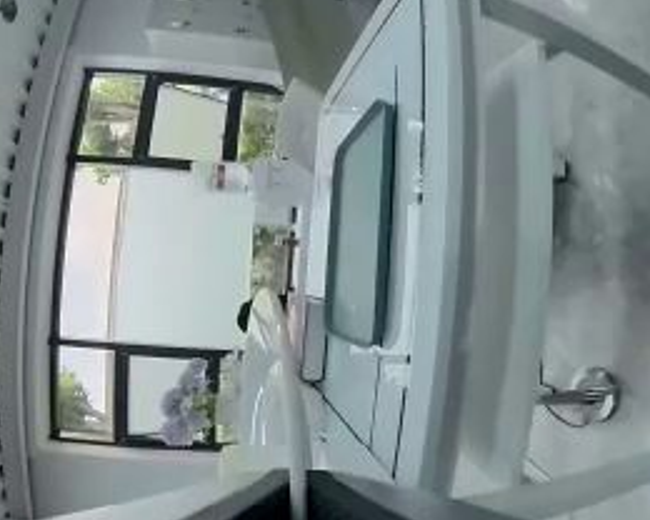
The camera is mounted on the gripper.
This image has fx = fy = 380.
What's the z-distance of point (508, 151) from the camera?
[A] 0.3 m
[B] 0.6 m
B

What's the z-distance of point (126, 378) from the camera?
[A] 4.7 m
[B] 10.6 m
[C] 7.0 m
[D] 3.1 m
D

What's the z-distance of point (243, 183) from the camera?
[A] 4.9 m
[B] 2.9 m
B

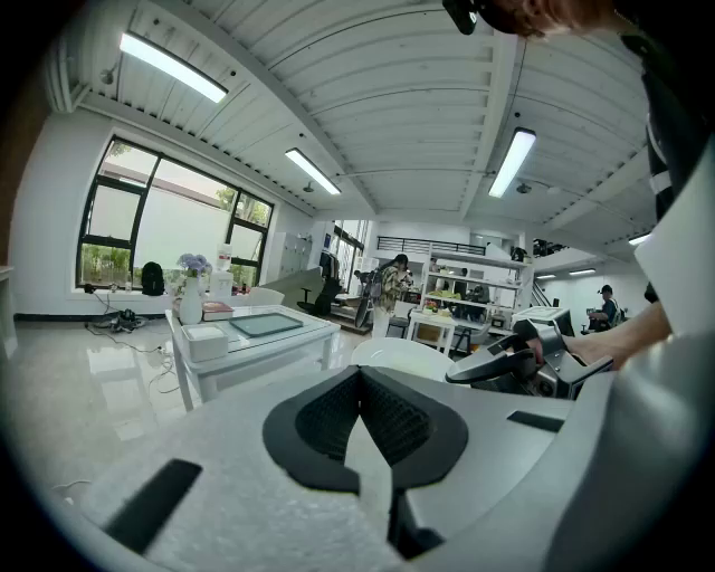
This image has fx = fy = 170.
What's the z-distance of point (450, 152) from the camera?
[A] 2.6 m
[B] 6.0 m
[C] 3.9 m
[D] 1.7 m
D

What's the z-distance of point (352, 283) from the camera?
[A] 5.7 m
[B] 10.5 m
A

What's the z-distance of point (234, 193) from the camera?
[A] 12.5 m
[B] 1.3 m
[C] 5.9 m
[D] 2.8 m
D

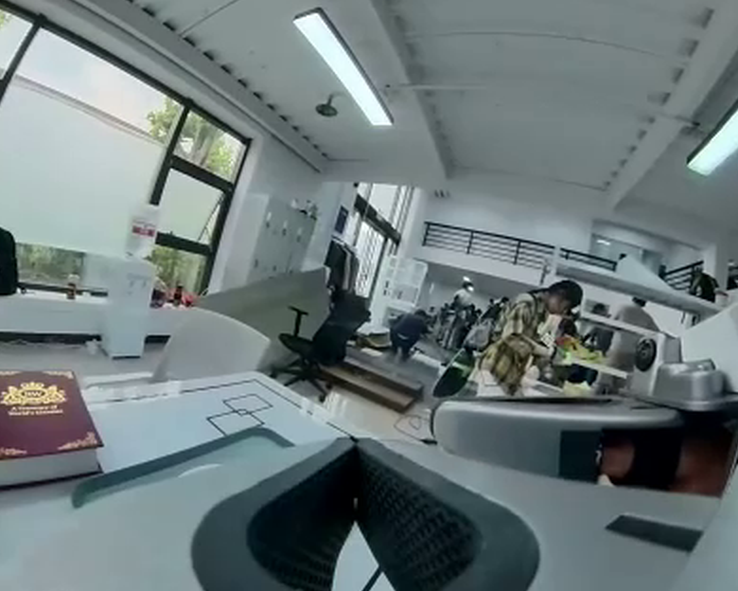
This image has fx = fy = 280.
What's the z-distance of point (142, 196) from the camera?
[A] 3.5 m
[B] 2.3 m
B

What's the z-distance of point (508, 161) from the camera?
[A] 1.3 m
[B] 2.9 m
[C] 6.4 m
B

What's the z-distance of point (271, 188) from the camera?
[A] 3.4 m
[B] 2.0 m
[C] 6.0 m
A

